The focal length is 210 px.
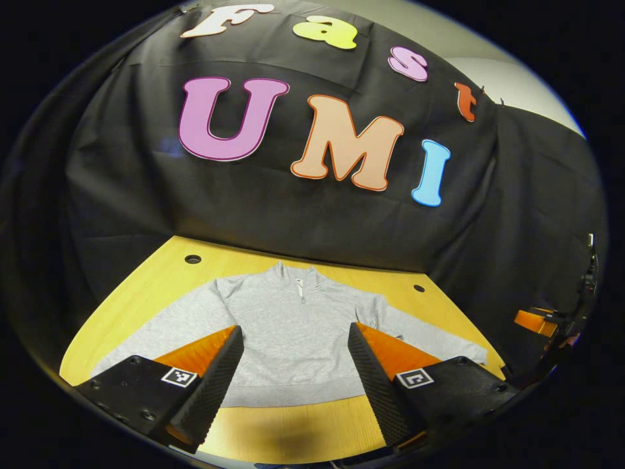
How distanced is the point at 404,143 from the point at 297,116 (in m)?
0.351

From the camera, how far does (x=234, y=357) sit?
0.106 meters

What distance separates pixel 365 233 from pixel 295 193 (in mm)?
281

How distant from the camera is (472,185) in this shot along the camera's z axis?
641 mm

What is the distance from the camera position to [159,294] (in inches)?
14.33

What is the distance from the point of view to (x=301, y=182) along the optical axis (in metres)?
0.591

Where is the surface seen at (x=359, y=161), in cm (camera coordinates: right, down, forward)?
(14.6, -25.3, 58.9)

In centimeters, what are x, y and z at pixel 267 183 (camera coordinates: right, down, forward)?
(-12.9, -16.9, 57.7)

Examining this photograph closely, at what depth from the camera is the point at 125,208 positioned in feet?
1.553

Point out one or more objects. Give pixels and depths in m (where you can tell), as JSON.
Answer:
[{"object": "grey sweatshirt", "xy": [291, 333], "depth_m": 0.403}, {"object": "short zip", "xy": [301, 292], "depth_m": 0.547}, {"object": "small square black-and-white marker", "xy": [180, 376], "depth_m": 0.056}, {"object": "counter", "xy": [299, 430]}]

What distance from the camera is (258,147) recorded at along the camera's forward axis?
1.714 ft

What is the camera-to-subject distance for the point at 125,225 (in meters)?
0.491

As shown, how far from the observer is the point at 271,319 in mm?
426

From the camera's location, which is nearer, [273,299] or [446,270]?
[273,299]

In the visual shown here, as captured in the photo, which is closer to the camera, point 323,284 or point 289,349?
point 289,349

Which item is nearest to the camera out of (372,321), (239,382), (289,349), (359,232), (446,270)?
(239,382)

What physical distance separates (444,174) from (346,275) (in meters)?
0.554

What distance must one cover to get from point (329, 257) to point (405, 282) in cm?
33.0
